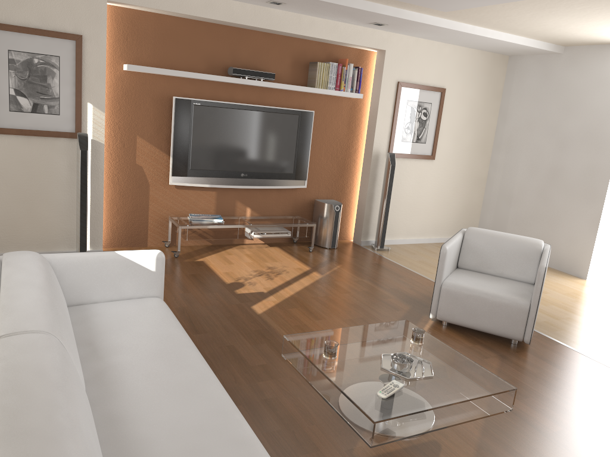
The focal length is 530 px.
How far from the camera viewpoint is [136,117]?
516 centimetres

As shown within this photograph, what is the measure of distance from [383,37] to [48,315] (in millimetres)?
4994

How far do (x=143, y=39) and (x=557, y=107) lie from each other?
474 cm

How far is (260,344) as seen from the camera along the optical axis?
11.7 ft

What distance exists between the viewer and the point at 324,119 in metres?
6.14

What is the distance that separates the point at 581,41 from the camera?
5.79 metres

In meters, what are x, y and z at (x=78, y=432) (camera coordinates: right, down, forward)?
(-0.62, 0.56, 1.44)

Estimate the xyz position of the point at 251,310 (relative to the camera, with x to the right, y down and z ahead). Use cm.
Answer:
(-42, 64, 413)

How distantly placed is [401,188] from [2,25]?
448 centimetres

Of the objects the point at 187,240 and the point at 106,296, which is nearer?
the point at 106,296

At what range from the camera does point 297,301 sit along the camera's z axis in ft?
14.5

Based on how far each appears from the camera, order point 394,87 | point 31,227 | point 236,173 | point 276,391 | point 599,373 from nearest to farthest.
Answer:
point 276,391, point 599,373, point 31,227, point 236,173, point 394,87

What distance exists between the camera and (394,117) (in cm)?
626

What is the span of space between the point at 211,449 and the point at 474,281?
2904mm

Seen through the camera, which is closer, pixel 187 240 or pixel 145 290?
pixel 145 290

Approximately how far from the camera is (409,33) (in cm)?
590

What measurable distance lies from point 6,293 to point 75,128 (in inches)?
112

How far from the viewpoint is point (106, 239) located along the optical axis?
531cm

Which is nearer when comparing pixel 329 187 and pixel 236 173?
pixel 236 173

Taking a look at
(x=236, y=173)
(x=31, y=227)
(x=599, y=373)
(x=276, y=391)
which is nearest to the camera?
(x=276, y=391)

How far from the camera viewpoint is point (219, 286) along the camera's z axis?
4.58 meters

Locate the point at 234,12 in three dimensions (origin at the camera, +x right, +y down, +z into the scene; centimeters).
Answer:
(-68, -209, 510)

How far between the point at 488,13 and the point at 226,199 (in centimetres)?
318
